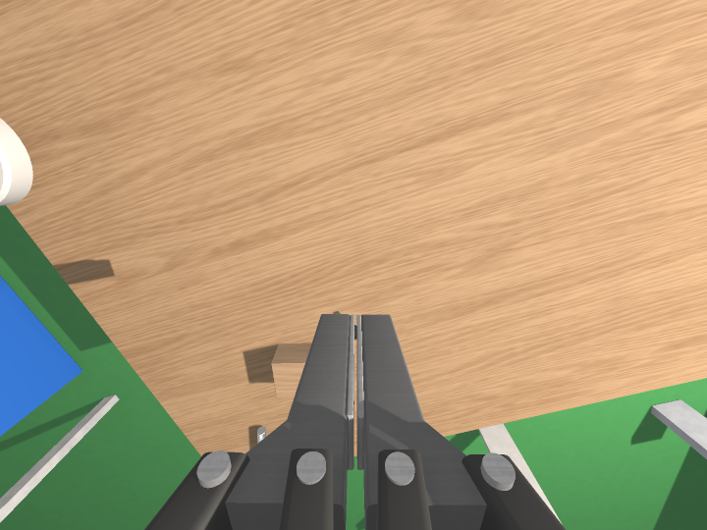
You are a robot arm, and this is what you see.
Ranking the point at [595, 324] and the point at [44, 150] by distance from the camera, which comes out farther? The point at [595, 324] is the farther one.
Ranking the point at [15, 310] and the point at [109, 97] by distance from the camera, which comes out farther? The point at [15, 310] is the farther one.
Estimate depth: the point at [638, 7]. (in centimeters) I'd say 20.9 centimeters.
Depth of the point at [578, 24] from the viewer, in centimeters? I'd say 21.2 centimeters.
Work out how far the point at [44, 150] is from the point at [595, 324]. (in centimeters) Roughly 59.4 centimeters in a straight line.
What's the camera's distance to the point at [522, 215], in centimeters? Somewhere near 26.7 centimeters.
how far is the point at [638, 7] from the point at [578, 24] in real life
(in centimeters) Around 4.5 centimeters.
